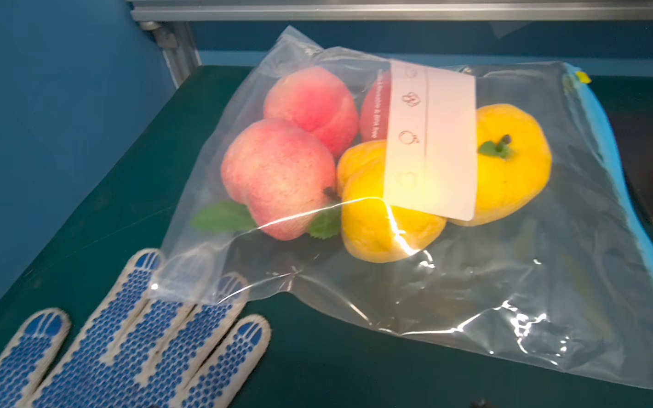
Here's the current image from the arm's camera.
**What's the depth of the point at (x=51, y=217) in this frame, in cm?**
29.1

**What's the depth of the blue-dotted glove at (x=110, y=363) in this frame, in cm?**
17.3

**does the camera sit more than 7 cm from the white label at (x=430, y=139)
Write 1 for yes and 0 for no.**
1

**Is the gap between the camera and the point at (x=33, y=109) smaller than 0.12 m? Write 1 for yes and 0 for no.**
0

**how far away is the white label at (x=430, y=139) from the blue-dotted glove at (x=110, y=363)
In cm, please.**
22.0

